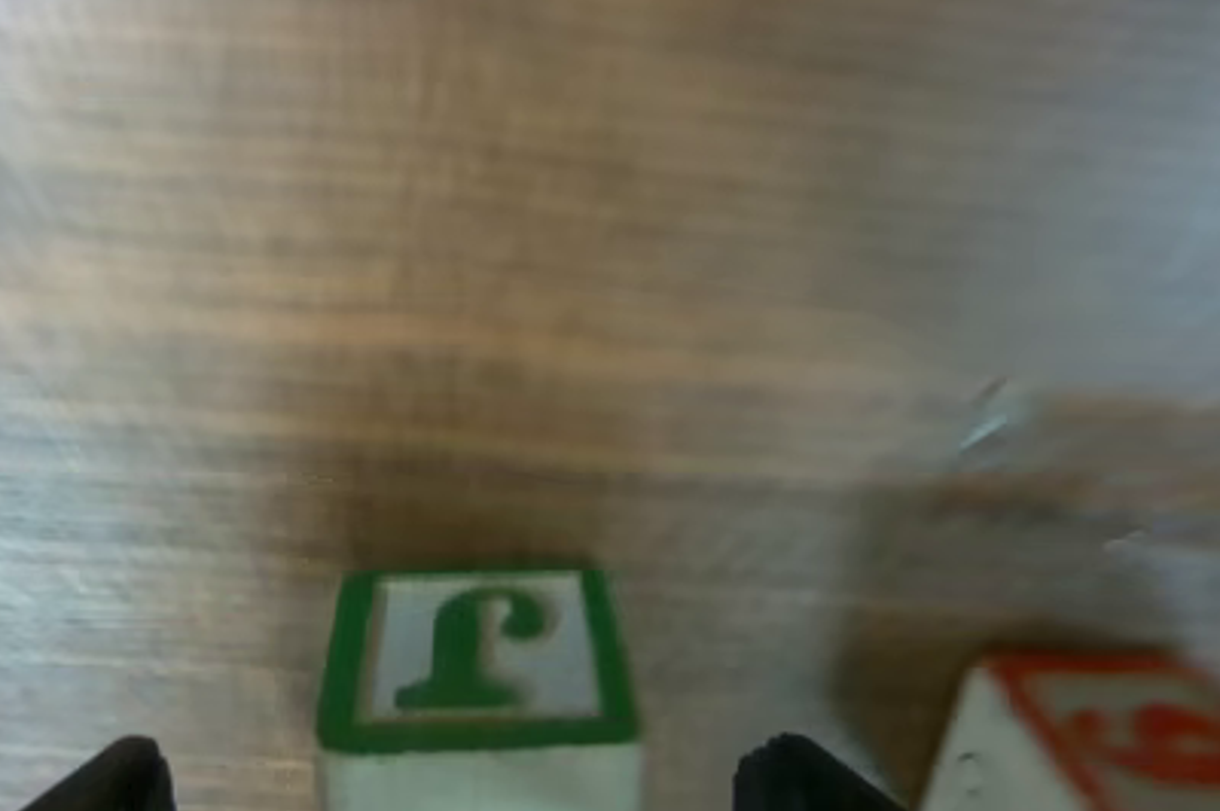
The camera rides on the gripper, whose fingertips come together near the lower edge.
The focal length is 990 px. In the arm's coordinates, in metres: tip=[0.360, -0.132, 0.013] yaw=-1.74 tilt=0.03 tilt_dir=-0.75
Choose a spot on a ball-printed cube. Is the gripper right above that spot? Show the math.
Ball-printed cube: at (480, 724)
Where the gripper would land: (463, 788)
Offset right in the image ≈ 0.001 m
Offset up in the image ≈ 0.009 m
Image right, in the arm's axes = (cos(yaw), sin(yaw)) = (cos(-1.74), sin(-1.74)) = (-0.168, -0.986)
Image up, in the arm's axes = (-sin(yaw), cos(yaw)) = (0.986, -0.168)
Move = offset right × image right + offset up × image up = 0.001 × (-0.168, -0.986) + 0.009 × (0.986, -0.168) = (0.009, -0.002) m
Goal = tip + move = (0.360, -0.132) + (0.009, -0.002) = (0.369, -0.134) m
Distance to move = √(0.009² + (-0.002)²) = 0.009 m
Lined up (within 0.02 m)? 0.009 < 0.02, so yes
